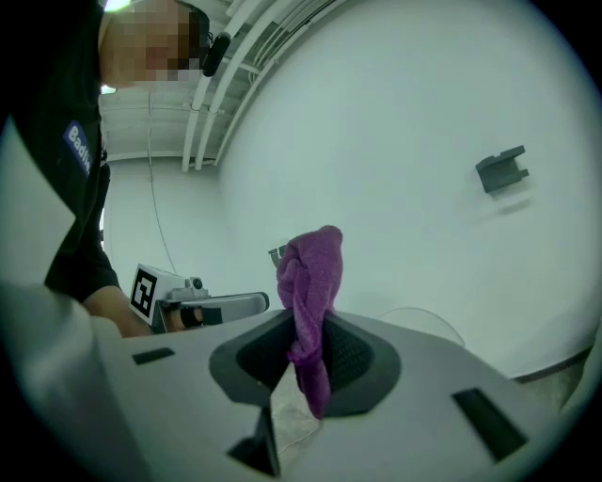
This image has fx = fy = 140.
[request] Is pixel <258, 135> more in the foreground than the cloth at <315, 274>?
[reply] No.
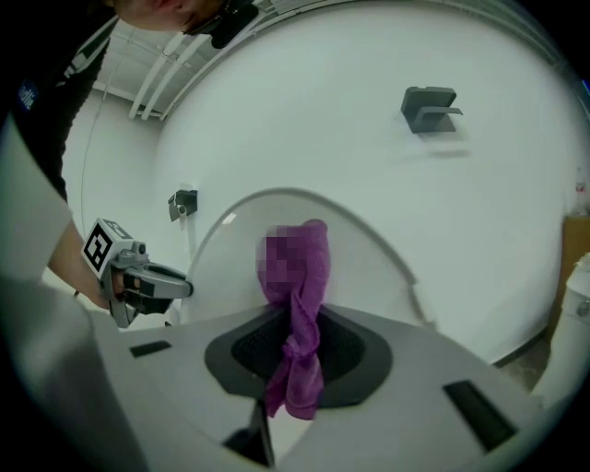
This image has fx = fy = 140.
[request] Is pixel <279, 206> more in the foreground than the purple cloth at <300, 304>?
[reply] No.
